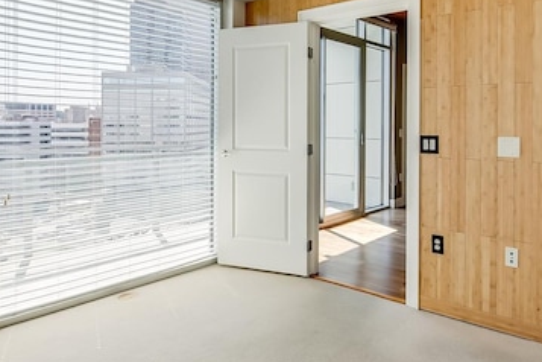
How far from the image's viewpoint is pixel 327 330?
9.32ft

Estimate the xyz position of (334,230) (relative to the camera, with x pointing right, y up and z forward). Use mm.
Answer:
(789, -594, 5668)

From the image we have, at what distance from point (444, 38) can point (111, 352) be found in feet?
9.00

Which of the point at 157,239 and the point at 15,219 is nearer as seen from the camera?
the point at 15,219

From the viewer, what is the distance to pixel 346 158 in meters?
6.47

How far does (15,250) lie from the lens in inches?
117

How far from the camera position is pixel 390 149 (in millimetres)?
6878

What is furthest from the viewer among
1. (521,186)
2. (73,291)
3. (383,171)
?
(383,171)

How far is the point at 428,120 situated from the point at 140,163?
2.15m

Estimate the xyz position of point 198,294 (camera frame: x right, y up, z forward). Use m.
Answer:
(-0.53, -0.83, 3.49)

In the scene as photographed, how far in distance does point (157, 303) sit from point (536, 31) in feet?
9.78

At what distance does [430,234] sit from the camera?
3098 mm

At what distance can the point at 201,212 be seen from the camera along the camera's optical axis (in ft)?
13.6

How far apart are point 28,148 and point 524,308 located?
3.18 meters

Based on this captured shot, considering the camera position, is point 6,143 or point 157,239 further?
point 157,239

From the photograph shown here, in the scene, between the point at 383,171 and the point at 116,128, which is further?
the point at 383,171

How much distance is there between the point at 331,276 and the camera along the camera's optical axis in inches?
153

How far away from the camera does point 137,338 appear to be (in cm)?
278

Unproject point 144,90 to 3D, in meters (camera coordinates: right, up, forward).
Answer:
(-0.97, 0.70, 3.57)

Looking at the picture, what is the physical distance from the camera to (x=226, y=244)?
13.6 feet

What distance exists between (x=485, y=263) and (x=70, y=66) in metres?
2.99

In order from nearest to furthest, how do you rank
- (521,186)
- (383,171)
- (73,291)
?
1. (521,186)
2. (73,291)
3. (383,171)

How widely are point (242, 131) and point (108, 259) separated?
1.47 meters
